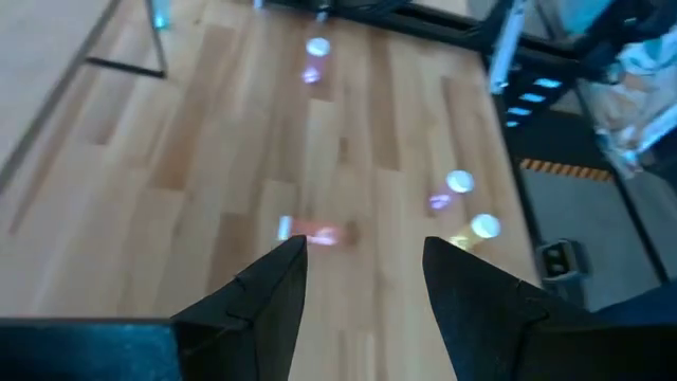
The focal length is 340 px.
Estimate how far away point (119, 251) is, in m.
0.335
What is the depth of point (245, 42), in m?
0.513
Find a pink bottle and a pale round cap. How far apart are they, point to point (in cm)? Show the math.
Pink bottle: pixel (318, 47), depth ≈ 45.8 cm
Pale round cap: pixel (485, 225), depth ≈ 38.5 cm
Offset across the image ≈ 30.2 cm
Depth offset = 45.8 - 38.5 = 7.3 cm
Total distance = √(offset across the image² + depth offset²) = √(30.2² + 7.3²) = 31.1 cm
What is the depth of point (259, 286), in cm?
7.0
